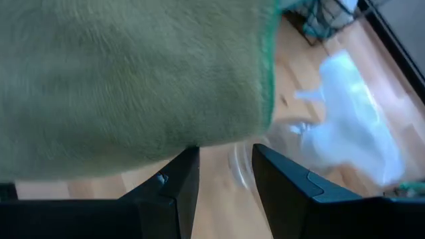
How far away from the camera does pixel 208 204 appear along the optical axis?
33.9cm

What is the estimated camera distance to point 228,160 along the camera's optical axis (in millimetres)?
359

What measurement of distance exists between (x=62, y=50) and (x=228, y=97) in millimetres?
83

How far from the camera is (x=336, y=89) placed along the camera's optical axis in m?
0.133

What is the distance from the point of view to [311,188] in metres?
0.065

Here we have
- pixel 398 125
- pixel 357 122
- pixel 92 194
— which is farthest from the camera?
pixel 398 125

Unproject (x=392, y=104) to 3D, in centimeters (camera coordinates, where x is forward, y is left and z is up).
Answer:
(42.9, -35.8, 2.9)

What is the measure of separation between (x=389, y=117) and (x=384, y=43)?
0.168 m

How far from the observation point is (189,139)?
0.112m

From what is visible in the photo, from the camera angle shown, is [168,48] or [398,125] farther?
[398,125]

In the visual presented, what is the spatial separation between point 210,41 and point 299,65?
0.372 m

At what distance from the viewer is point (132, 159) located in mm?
115

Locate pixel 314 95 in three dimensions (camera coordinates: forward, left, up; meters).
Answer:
(0.413, -0.195, 0.046)

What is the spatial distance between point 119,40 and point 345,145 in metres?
0.143

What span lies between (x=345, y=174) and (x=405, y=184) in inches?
4.57

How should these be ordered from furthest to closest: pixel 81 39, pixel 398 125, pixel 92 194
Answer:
1. pixel 398 125
2. pixel 92 194
3. pixel 81 39

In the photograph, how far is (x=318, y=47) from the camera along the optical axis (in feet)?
1.456

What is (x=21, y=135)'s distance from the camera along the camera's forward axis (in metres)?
0.110

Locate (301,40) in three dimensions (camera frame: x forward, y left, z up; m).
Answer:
(0.444, -0.182, 0.163)

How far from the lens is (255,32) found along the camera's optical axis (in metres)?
0.104

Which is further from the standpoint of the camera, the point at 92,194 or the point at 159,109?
the point at 92,194

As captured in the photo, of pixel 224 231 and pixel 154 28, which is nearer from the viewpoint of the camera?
pixel 154 28

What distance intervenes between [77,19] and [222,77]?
0.072 meters
